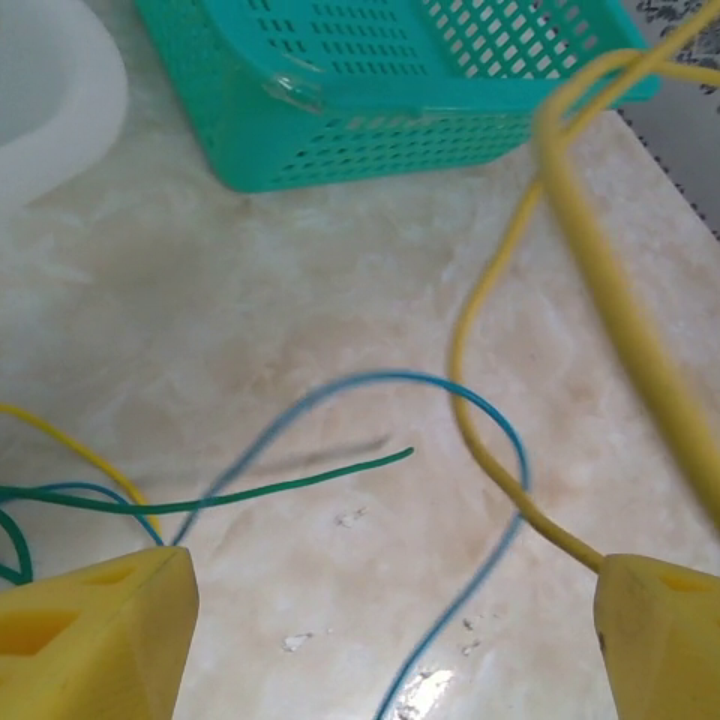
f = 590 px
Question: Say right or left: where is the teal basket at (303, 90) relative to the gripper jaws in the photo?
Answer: left

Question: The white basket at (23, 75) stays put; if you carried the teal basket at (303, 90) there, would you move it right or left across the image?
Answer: left

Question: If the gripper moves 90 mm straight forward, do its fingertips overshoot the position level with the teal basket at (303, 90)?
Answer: No.

